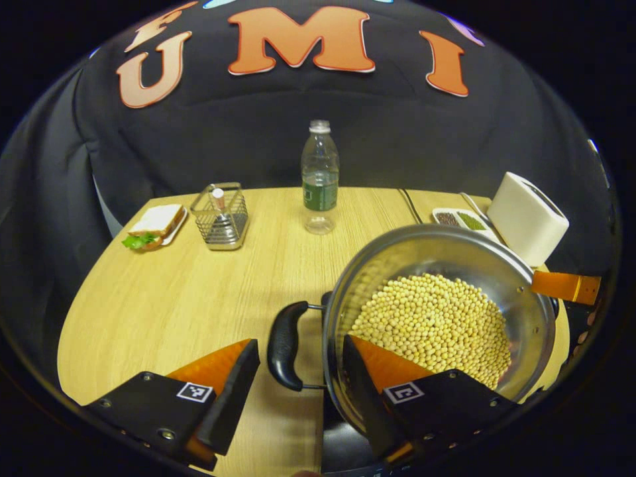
**Question:** How far is pixel (130, 333) from where the picture was taken? (in millimetres) Answer in JSON.
**Answer:** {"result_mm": 183}

**Question:** Estimate the true distance between pixel (187, 385) and pixel (430, 232). (in millimetres) Answer in JSON.
**Answer:** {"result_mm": 238}

**Question:** quick q: pixel (216, 383) under 40 mm from the cam? Answer in JSON.
**Answer:** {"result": false}

**Question:** Tell me the distance between the camera and pixel (430, 232). (in millimetres) Answer in JSON.
**Answer:** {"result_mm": 200}

**Question:** What's the distance between pixel (370, 368) and pixel (130, 333)? (in millimetres) Answer in JSON.
**Answer:** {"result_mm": 319}

**Question:** What distance separates pixel (187, 385) from the camera? (in millimetres) Answer in JSON.
**Answer:** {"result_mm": 56}

**Question:** Has pixel (124, 312) got more than 400 mm of space between it and the camera? Answer in JSON.
**Answer:** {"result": false}

